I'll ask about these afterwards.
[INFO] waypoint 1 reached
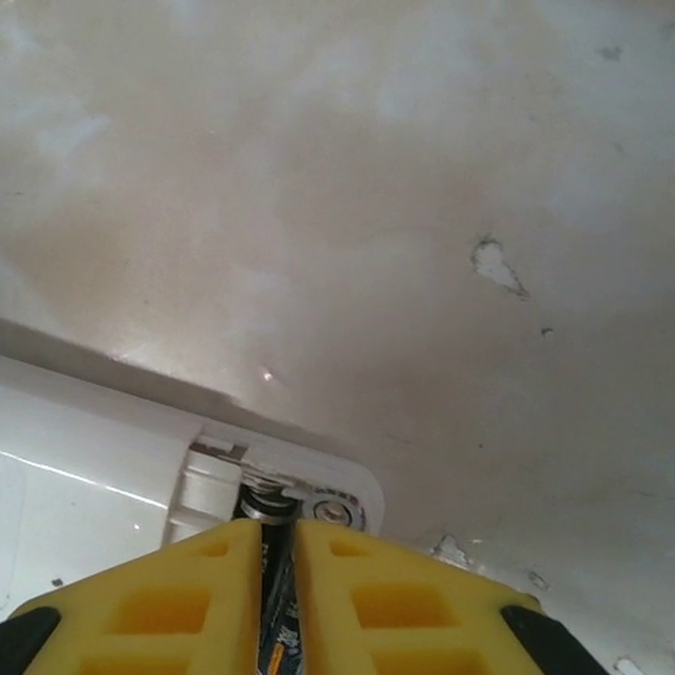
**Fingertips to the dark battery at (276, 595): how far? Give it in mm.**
13 mm

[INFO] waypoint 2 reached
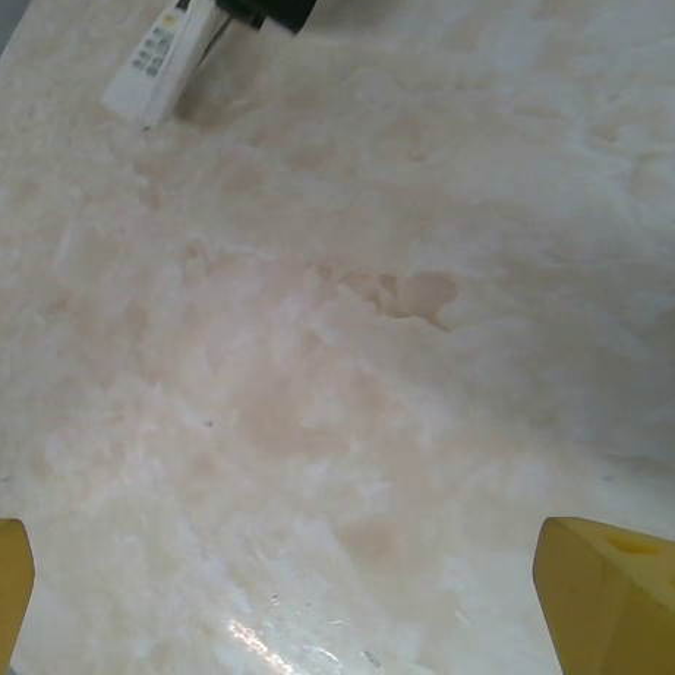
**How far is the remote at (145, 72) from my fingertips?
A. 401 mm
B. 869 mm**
A. 401 mm

